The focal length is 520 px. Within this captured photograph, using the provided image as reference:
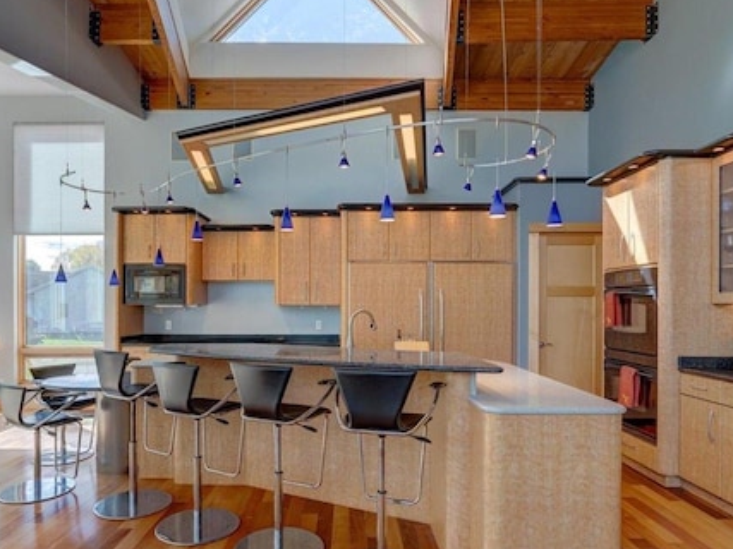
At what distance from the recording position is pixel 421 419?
97.3 inches

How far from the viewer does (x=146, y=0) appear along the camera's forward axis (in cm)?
496

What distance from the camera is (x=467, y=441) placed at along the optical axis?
2.60 m

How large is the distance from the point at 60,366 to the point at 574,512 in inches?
160

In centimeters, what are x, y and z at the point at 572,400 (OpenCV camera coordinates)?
(96, 59, 245)

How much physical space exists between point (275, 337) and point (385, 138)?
2738 millimetres

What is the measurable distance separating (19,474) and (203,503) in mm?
1714

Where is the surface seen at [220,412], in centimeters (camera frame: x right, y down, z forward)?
(-86, 81, 294)

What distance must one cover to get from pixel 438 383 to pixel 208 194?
4.54 metres

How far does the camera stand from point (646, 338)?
4069 mm

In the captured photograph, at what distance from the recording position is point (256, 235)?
5986mm

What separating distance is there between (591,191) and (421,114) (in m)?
2.54

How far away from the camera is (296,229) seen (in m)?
5.85

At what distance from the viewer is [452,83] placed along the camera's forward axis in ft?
19.7

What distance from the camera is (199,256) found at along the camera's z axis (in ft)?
19.4

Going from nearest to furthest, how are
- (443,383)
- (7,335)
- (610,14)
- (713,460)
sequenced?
(443,383) → (713,460) → (610,14) → (7,335)

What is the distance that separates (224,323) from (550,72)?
4876 millimetres

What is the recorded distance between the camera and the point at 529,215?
5.66 metres

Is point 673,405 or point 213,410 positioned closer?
point 213,410

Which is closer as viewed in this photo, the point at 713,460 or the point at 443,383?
the point at 443,383

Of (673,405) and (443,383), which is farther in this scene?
(673,405)

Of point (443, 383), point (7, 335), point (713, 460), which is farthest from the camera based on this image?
point (7, 335)

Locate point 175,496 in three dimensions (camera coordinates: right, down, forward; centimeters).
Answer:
(-134, 156, 347)
